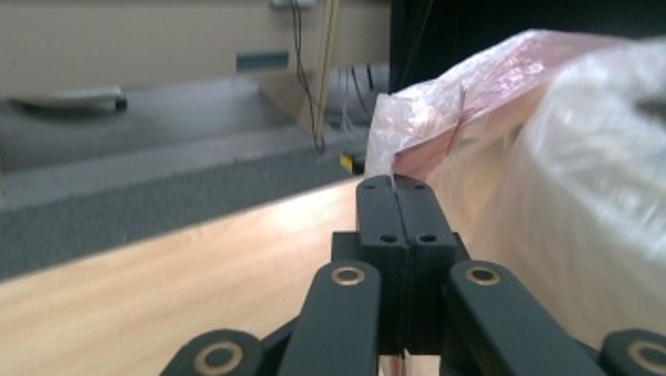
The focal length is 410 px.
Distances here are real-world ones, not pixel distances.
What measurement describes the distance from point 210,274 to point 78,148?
4.681ft

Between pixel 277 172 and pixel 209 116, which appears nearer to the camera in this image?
pixel 277 172

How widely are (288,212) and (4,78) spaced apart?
110.6 cm

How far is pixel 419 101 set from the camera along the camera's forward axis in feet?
0.512

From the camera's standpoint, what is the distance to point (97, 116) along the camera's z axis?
68.81 inches

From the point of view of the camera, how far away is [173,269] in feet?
1.369

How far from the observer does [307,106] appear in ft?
5.871

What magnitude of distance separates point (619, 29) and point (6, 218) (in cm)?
179.6

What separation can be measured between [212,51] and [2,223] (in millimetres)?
808

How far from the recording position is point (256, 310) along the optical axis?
1.277 ft

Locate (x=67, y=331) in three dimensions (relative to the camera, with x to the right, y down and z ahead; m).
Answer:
(-0.221, 0.120, 0.349)

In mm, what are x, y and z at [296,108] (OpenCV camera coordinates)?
(-166, -361, 1875)

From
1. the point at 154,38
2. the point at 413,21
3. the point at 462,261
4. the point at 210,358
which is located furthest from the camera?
the point at 413,21

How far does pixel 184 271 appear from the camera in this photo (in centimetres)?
41.8

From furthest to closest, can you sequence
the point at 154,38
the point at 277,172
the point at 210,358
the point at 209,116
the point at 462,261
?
the point at 209,116
the point at 277,172
the point at 154,38
the point at 462,261
the point at 210,358

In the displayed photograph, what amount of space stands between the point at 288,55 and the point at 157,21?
47.5cm

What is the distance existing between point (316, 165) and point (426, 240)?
1.618 metres

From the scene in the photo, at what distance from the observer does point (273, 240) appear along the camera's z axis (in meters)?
0.469

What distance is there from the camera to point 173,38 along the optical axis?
1.318m

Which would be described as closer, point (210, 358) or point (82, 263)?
point (210, 358)

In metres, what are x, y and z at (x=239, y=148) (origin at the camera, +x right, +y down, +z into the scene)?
(-0.384, -0.163, 1.708)

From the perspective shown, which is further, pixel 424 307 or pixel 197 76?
pixel 197 76

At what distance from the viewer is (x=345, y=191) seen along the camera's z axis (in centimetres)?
56.5
